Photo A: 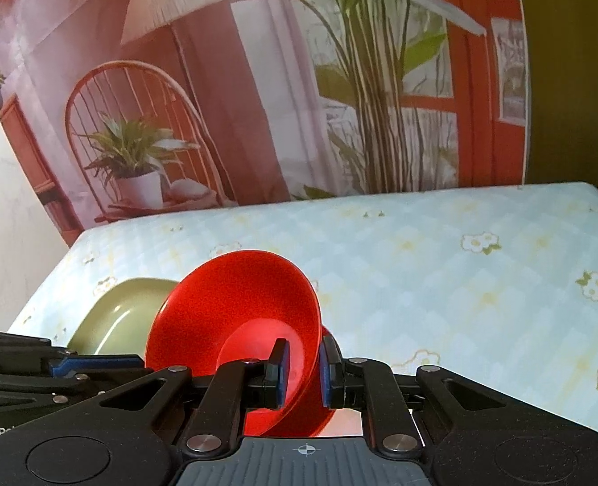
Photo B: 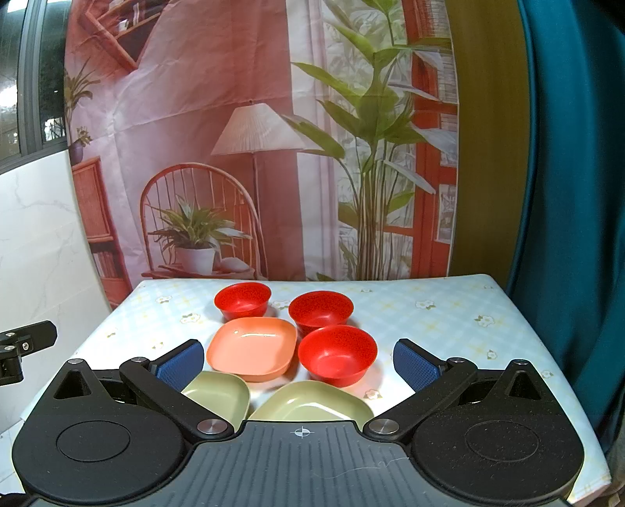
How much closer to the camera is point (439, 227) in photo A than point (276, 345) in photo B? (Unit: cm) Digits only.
14.1
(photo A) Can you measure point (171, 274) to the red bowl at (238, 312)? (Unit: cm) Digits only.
24.6
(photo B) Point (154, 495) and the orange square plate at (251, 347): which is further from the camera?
orange square plate at (251, 347)
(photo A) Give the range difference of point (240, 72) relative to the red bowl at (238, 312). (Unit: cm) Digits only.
24.9
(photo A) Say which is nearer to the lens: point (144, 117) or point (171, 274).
point (171, 274)
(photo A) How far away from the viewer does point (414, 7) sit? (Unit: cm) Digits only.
32.4
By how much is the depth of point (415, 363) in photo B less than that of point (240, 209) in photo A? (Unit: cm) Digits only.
42.0
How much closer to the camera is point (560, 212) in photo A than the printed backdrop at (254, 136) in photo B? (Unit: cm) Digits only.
33.3
